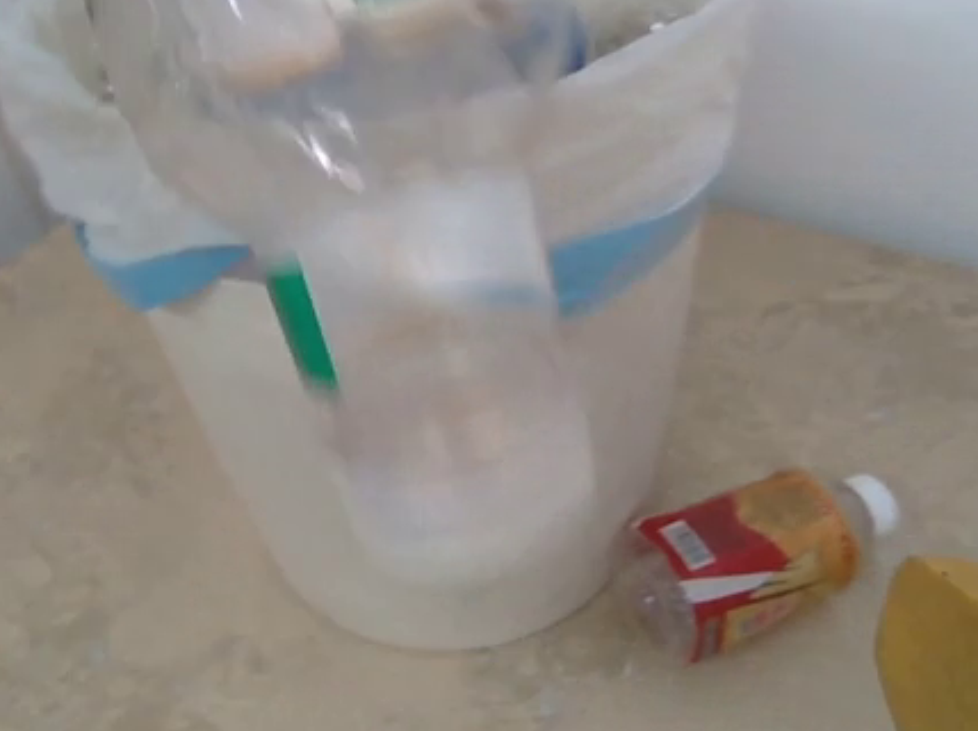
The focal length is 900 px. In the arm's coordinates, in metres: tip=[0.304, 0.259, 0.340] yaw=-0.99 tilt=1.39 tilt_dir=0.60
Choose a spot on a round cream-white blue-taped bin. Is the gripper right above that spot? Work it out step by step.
Round cream-white blue-taped bin: at (238, 463)
Going straight down, the gripper lands: below the image
Offset right in the image: about -0.102 m
Offset up in the image: about 0.190 m
Image right, in the arm's axes = (cos(yaw), sin(yaw)) = (cos(-0.99), sin(-0.99)) = (0.549, -0.836)
Image up, in the arm's axes = (-sin(yaw), cos(yaw)) = (0.836, 0.549)
Move = offset right * image right + offset up * image up = -0.102 * (0.549, -0.836) + 0.190 * (0.836, 0.549) = (0.103, 0.190) m
Target = tip + move = (0.304, 0.259) + (0.103, 0.190) = (0.407, 0.449) m
Length of the move = sqrt(0.103^2 + 0.190^2) = 0.216 m
Lined up (within 0.02 m)? 0.216 >= 0.02, so no
